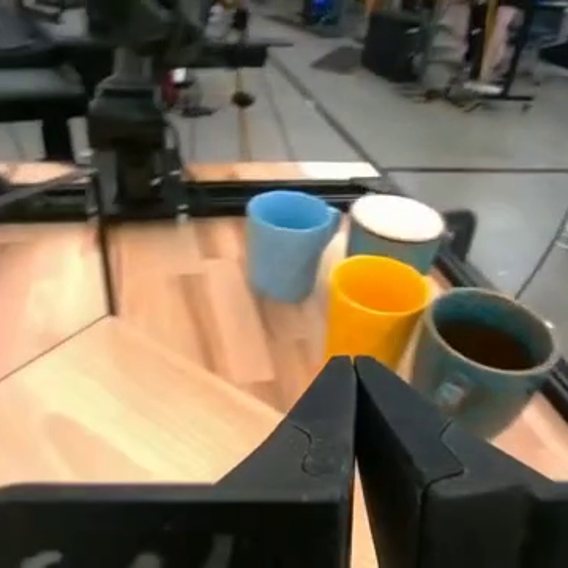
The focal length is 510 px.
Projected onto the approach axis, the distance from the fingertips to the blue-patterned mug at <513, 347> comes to 28.2cm.
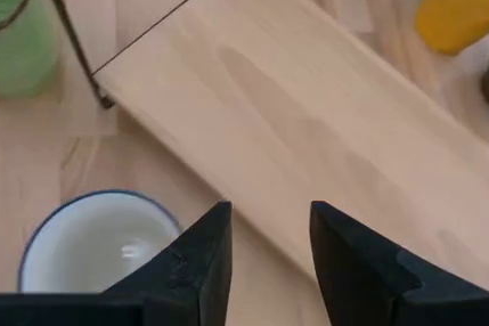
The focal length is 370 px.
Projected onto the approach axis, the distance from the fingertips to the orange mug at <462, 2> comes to 28.2cm.
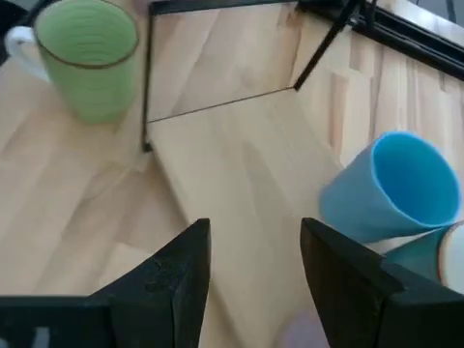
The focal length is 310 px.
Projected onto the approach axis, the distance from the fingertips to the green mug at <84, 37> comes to 23.9cm.
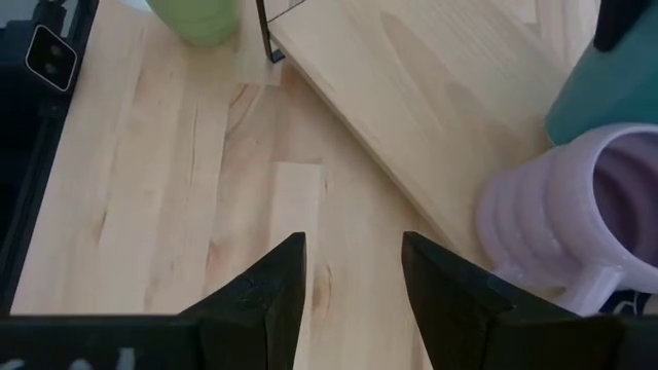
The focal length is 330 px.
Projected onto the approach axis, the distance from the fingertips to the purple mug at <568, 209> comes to 5.4cm.
